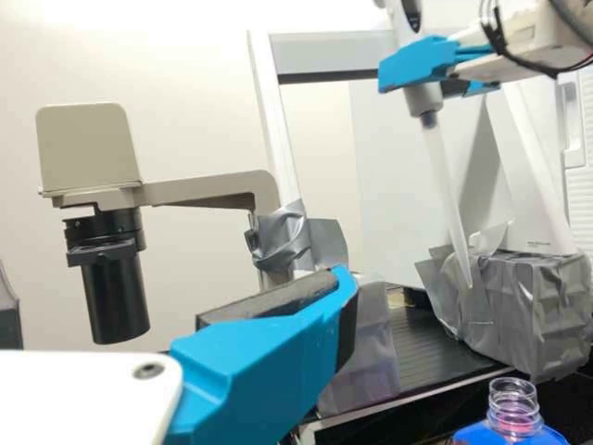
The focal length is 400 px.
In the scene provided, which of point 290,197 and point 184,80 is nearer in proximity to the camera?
point 290,197

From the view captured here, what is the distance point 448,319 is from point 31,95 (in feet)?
4.100

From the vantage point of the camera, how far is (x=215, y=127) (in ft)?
4.240

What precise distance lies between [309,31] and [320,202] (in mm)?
939

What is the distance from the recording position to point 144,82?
4.070 feet

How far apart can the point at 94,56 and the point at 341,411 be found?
1245 millimetres

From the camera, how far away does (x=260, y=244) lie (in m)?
0.365

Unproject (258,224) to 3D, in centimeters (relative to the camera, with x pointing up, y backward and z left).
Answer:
(-0.2, -36.6, 3.5)

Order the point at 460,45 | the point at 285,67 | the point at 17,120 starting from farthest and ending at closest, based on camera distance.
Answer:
the point at 17,120 > the point at 285,67 > the point at 460,45

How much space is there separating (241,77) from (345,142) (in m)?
0.397

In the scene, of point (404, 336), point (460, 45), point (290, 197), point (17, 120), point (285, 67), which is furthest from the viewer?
point (17, 120)

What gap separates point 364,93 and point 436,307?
1.242 ft

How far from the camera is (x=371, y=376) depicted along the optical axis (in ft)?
1.247

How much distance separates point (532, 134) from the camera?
0.435 metres

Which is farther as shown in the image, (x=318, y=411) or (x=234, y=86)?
(x=234, y=86)

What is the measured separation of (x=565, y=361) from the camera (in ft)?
1.376

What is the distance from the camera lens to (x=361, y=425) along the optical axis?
2.000 feet

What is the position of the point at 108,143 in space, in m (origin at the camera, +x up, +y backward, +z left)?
(0.063, -0.325, 0.150)

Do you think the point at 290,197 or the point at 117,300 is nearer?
the point at 117,300

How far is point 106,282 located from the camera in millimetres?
316

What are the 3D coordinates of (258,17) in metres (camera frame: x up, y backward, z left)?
(0.665, -1.318, 0.122)

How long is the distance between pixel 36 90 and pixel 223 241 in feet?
2.260

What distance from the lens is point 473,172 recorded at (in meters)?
0.538
